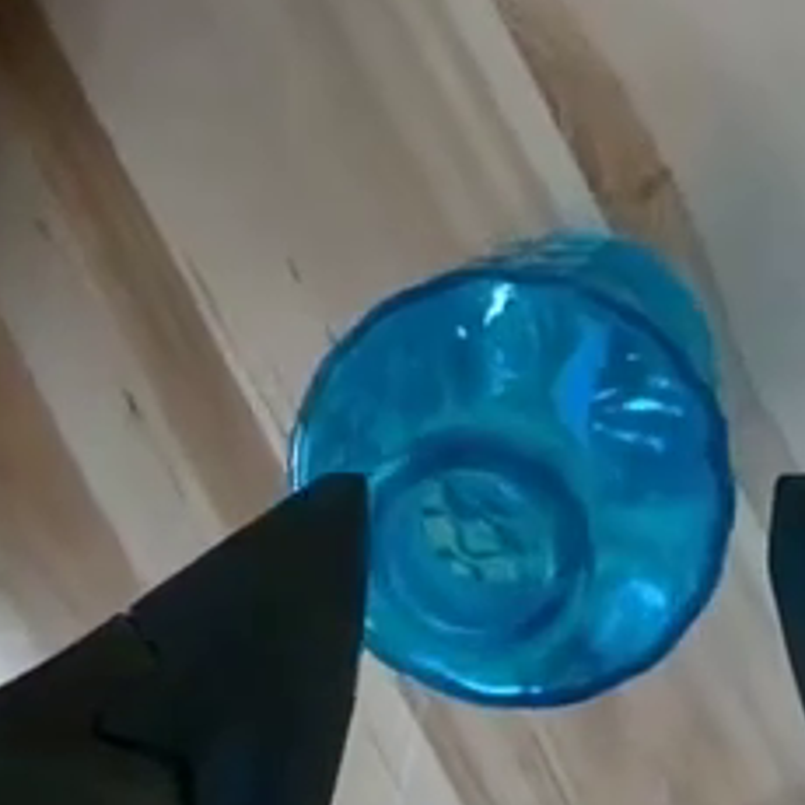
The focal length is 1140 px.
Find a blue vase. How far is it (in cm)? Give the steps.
Pixel: (512, 477)
Edges: (440, 275), (632, 676)
Size in the image = sqrt((632 - 440)^2 + (676 - 275)^2) = 445 px
Physical size ≈ 5.7 cm
Depth = focal length * physical size / size in the image = 1140 * 5.7 / 445 = 14.6 cm
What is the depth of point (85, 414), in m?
0.257
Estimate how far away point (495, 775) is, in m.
0.252
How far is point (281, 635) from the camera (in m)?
0.074
